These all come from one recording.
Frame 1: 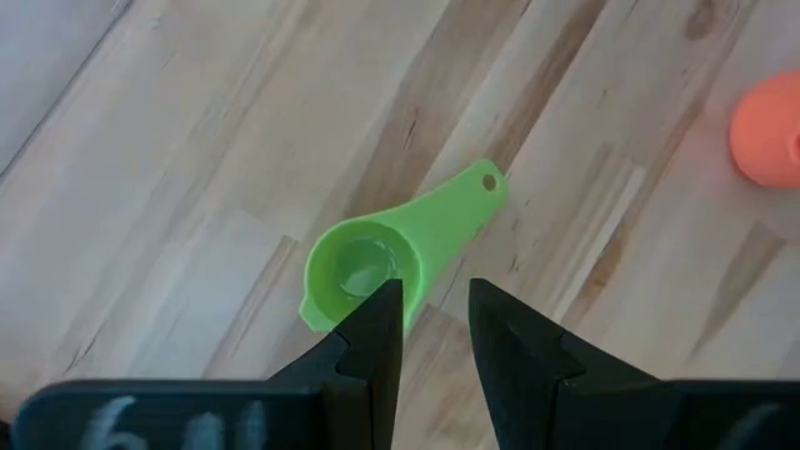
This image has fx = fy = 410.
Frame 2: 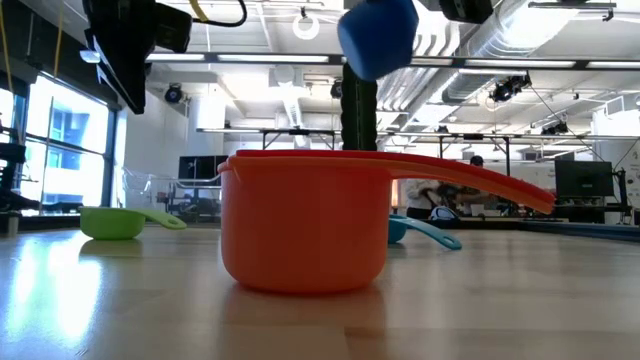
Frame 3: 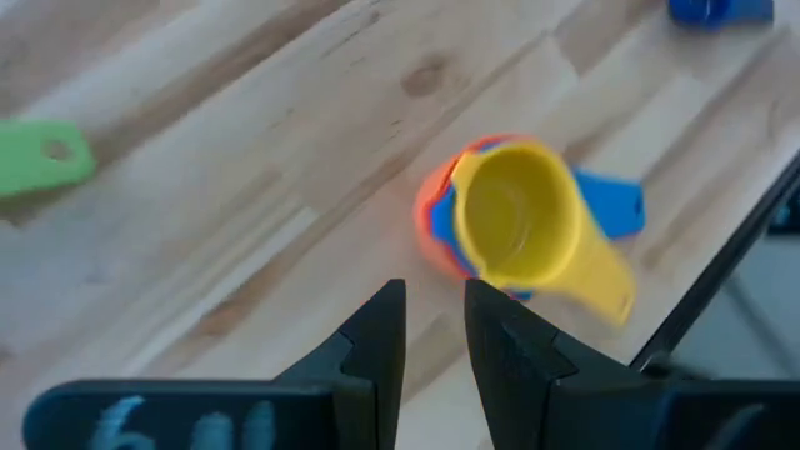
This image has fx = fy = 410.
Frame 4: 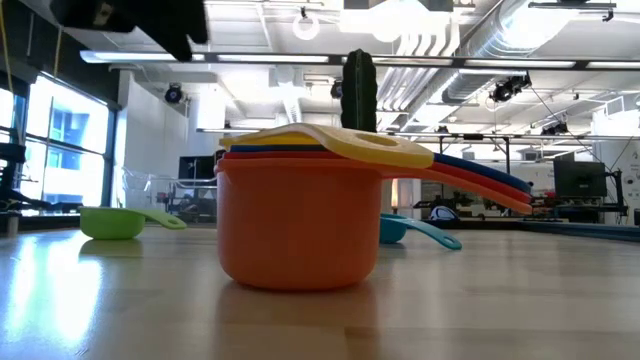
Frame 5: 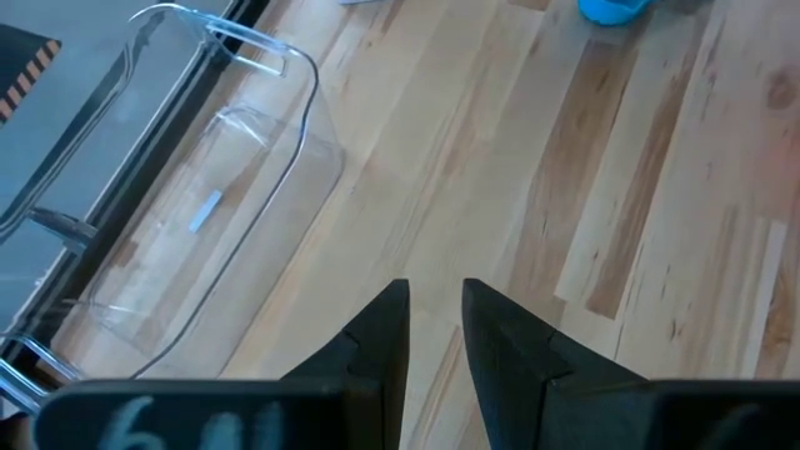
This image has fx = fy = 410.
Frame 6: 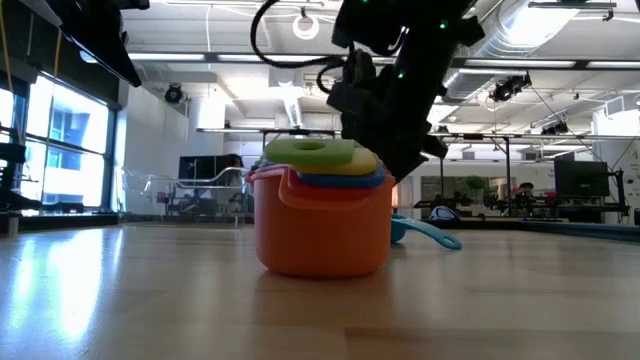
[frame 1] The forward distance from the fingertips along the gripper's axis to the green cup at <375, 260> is 13.3 cm.
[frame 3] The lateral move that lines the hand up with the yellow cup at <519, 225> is 5.7 cm right.
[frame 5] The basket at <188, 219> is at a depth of 35.9 cm.
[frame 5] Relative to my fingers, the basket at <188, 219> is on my left.
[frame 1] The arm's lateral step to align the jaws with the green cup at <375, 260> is 2.7 cm left.
